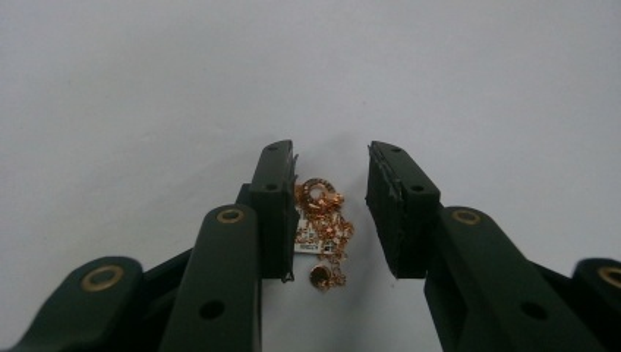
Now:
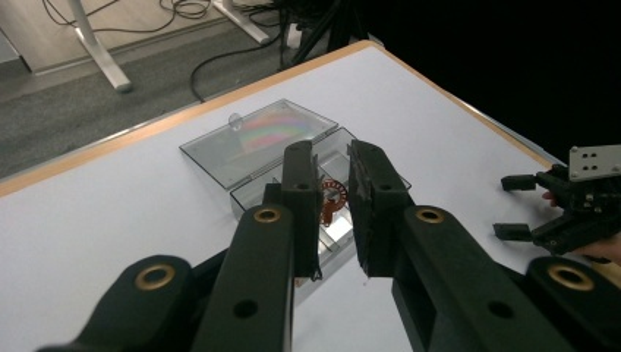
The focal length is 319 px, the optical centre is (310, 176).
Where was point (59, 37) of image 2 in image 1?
out of view
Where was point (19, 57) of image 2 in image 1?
out of view
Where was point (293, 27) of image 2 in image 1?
out of view
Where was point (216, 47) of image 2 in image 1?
out of view
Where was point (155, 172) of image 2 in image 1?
out of view
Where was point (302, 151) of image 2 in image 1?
on the gripper
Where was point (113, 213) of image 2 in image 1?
out of view
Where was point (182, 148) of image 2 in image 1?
out of view
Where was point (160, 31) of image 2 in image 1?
out of view
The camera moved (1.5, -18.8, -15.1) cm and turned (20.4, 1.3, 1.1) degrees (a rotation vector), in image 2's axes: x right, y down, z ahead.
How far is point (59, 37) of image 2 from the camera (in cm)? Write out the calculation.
In image 1: out of view, so can't triangulate
Depth ≈ 148.6 cm
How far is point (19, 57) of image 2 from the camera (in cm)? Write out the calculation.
In image 1: out of view, so can't triangulate
Depth ≈ 131.2 cm
